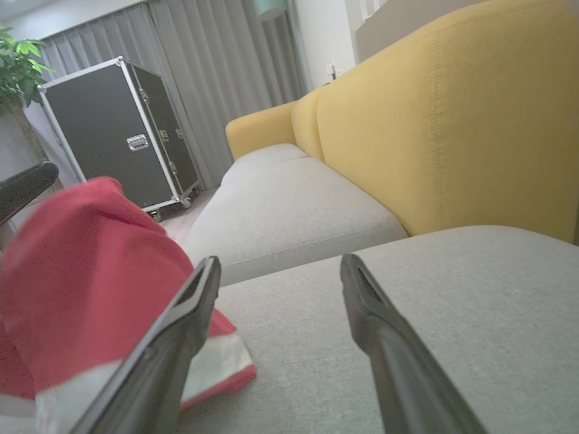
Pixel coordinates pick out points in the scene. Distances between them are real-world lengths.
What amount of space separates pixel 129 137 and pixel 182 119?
1.093 meters

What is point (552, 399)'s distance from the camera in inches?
7.50

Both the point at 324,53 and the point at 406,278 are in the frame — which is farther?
the point at 324,53

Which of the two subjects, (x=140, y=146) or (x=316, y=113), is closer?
(x=316, y=113)

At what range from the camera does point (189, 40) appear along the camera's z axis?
125.93 inches

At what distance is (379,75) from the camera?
0.692 m

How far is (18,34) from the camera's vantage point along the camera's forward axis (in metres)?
2.971

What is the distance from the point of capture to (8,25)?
294.1cm

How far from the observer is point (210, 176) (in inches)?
141.71

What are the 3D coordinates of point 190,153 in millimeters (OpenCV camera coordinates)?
(-1110, -708, 3350)

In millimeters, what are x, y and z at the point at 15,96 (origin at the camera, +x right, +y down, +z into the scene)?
(-2457, -1090, 2581)

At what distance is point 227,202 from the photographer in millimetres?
1003

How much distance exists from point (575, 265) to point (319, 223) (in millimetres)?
417

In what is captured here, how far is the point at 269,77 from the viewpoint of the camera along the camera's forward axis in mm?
3352

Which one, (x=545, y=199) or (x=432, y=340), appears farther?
(x=545, y=199)

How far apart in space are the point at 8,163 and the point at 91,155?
990 millimetres

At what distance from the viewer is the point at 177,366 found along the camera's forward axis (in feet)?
0.218

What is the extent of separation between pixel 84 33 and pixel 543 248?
4152 mm

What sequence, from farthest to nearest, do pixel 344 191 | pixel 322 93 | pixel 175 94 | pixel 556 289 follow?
pixel 175 94
pixel 322 93
pixel 344 191
pixel 556 289

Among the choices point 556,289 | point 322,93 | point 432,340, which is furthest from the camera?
point 322,93

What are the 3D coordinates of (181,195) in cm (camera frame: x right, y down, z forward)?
(-97.2, -19.2, 267.5)

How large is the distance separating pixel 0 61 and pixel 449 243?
135.80 inches

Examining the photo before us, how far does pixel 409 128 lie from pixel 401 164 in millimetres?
83
